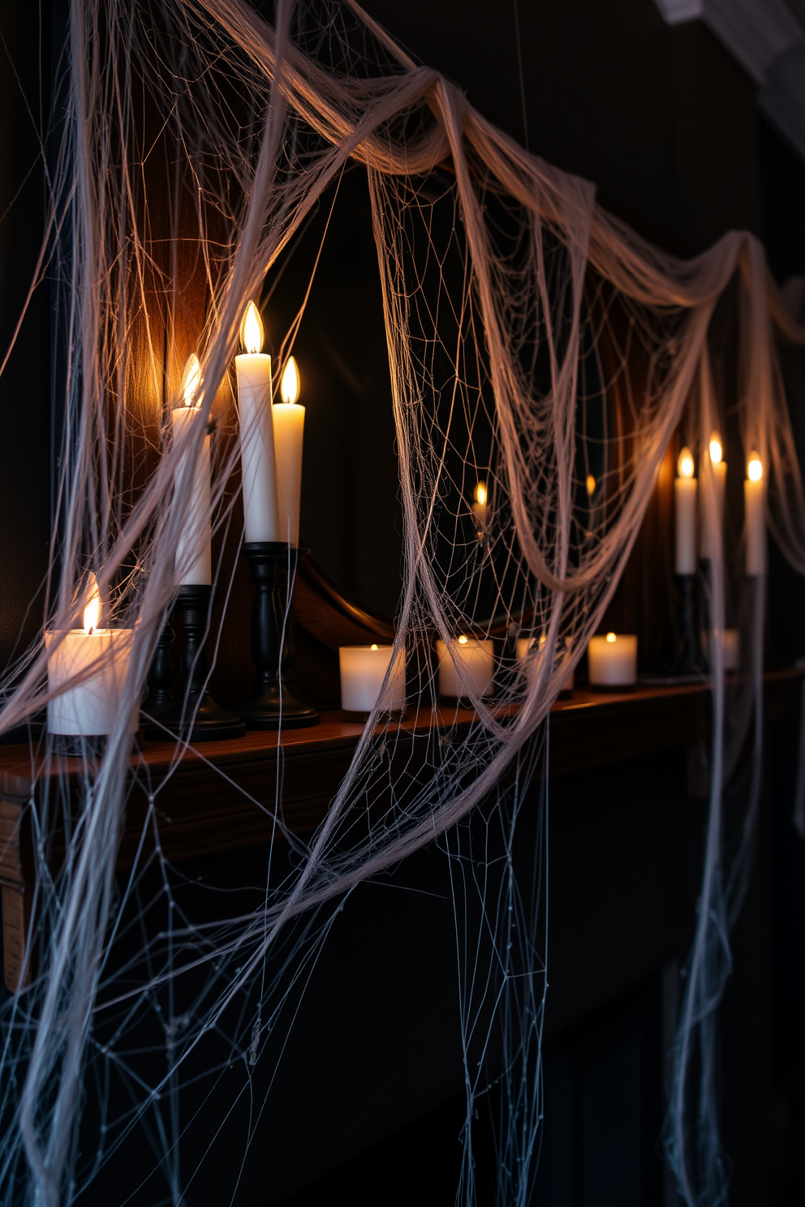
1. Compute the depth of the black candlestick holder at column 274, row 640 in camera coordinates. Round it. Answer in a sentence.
The black candlestick holder at column 274, row 640 is at a depth of 33 inches.
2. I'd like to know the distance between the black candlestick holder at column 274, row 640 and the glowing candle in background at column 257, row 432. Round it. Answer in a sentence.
As the crow flies, the black candlestick holder at column 274, row 640 to the glowing candle in background at column 257, row 432 is 6 inches.
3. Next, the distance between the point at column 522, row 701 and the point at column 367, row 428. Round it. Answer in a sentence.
The distance from the point at column 522, row 701 to the point at column 367, row 428 is 10 inches.
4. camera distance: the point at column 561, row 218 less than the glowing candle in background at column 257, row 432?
No.
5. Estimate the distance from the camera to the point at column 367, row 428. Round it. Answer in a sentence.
Relative to the camera, the point at column 367, row 428 sits at a depth of 39 inches.
